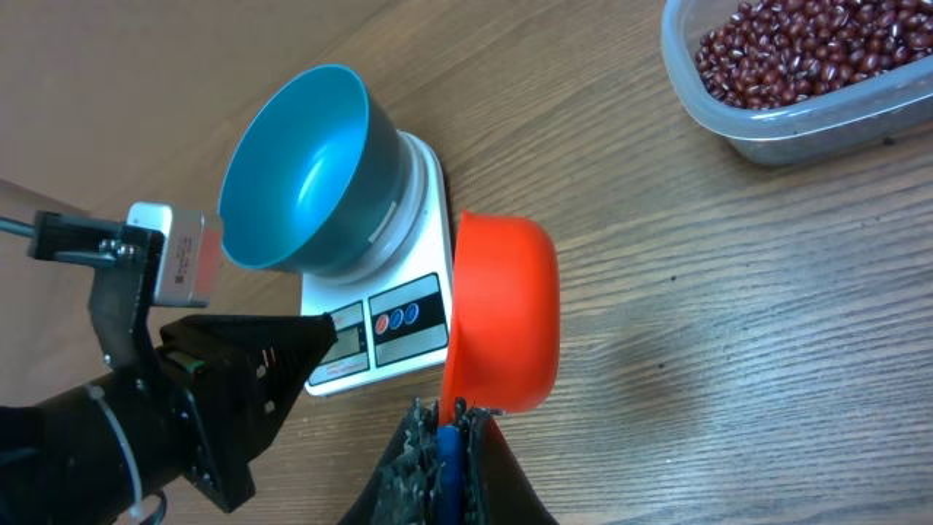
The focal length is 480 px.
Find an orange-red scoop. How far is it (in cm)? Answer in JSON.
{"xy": [503, 350], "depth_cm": 12.2}
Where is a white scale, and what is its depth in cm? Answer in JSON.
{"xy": [387, 299], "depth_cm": 36.5}
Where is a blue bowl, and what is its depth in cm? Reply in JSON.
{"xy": [312, 183], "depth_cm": 42.8}
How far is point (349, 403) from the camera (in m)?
0.38
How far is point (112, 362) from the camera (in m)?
0.21
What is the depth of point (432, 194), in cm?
37.4
